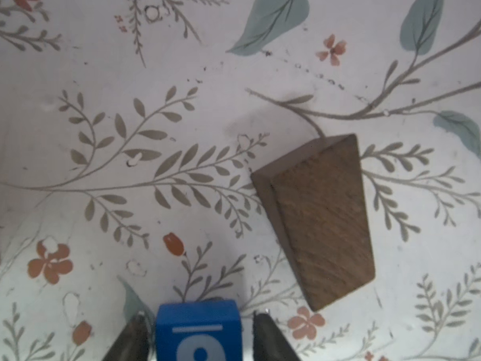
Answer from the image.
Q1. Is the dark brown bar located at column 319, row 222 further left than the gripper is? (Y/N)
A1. N

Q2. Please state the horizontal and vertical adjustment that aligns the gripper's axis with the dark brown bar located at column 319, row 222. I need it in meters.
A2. right: 0.040 m; up: 0.035 m

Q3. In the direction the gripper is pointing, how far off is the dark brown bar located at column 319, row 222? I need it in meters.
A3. 0.012 m

